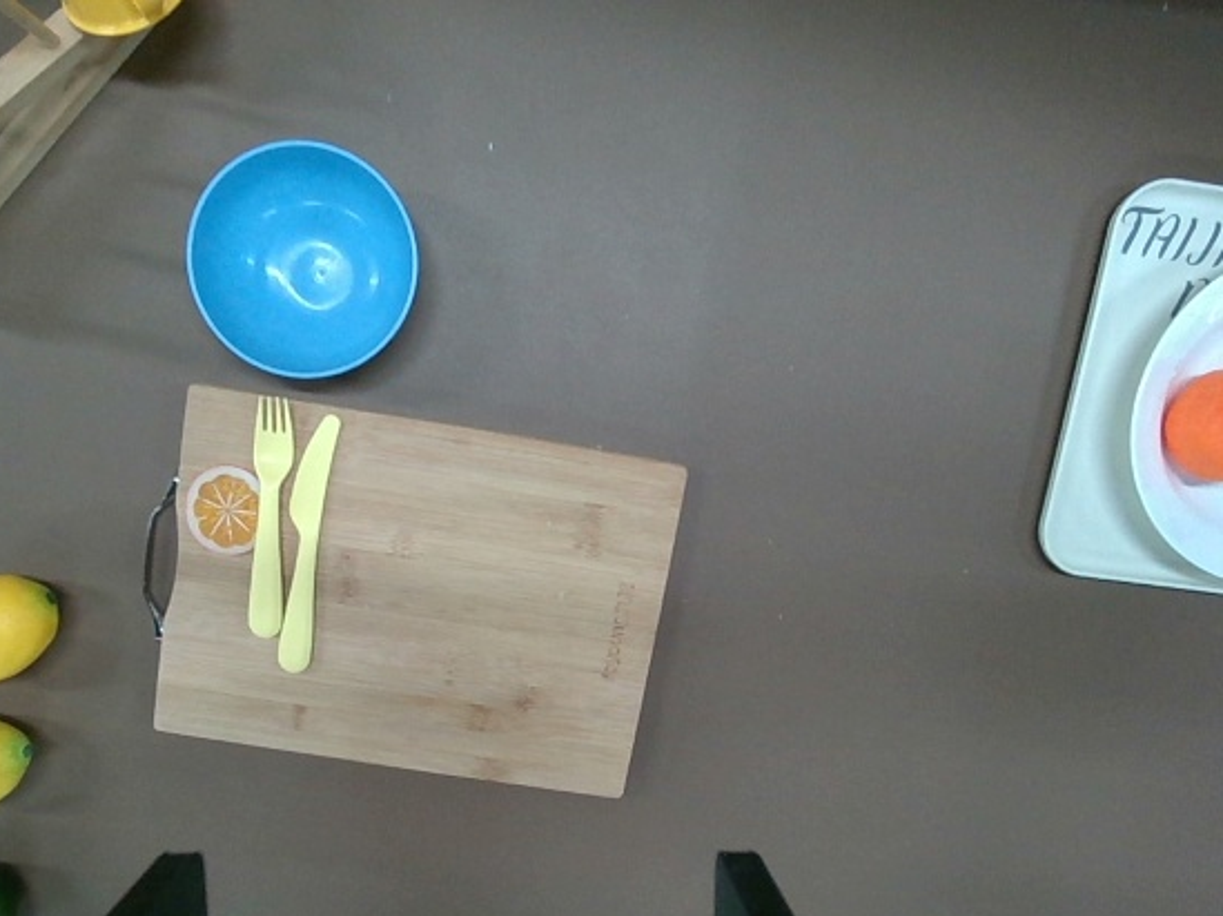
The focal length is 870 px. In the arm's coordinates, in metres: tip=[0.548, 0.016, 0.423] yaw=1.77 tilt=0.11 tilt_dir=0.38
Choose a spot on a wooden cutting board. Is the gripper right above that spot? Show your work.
Wooden cutting board: pixel (493, 567)
Spot straight below the gripper: (488, 514)
Offset right in the picture ≈ 0.003 m
Offset up in the picture ≈ -0.035 m
Picture right, in the arm's axes = (cos(yaw), sin(yaw)) = (cos(1.77), sin(1.77)) = (-0.198, 0.980)
Picture up, in the arm's axes = (-sin(yaw), cos(yaw)) = (-0.980, -0.198)
Move = offset right × picture right + offset up × picture up = 0.003 × (-0.198, 0.980) + (-0.035) × (-0.980, -0.198) = (0.034, 0.010) m
New position = tip + move = (0.548, 0.016) + (0.034, 0.010) = (0.582, 0.026) m
Distance to move = √(0.034² + 0.010²) = 0.035 m
Lined up (within 0.02 m)? 0.035 ≥ 0.02, so no
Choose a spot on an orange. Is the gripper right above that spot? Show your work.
Orange: pixel (221, 511)
Spot straight below the gripper: (488, 514)
Offset right in the picture ≈ -0.175 m
Offset up in the picture ≈ 0.006 m
Picture right, in the arm's axes = (cos(yaw), sin(yaw)) = (cos(1.77), sin(1.77)) = (-0.198, 0.980)
Picture up, in the arm's axes = (-sin(yaw), cos(yaw)) = (-0.980, -0.198)
Move = offset right × picture right + offset up × picture up = -0.175 × (-0.198, 0.980) + 0.006 × (-0.980, -0.198) = (0.029, -0.173) m
New position = tip + move = (0.548, 0.016) + (0.029, -0.173) = (0.577, -0.157) m
Distance to move = √(0.029² + (-0.173)²) = 0.175 m
Lined up (within 0.02 m)? 0.175 ≥ 0.02, so no
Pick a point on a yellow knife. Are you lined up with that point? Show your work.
Yellow knife: pixel (310, 489)
Spot straight below the gripper: (488, 514)
Offset right in the picture ≈ -0.115 m
Offset up in the picture ≈ 0.019 m
Picture right, in the arm's axes = (cos(yaw), sin(yaw)) = (cos(1.77), sin(1.77)) = (-0.198, 0.980)
Picture up, in the arm's axes = (-sin(yaw), cos(yaw)) = (-0.980, -0.198)
Move = offset right × picture right + offset up × picture up = -0.115 × (-0.198, 0.980) + 0.019 × (-0.980, -0.198) = (0.004, -0.116) m
New position = tip + move = (0.548, 0.016) + (0.004, -0.116) = (0.552, -0.100) m
Distance to move = √(0.004² + (-0.116)²) = 0.116 m
Lined up (within 0.02 m)? 0.116 ≥ 0.02, so no
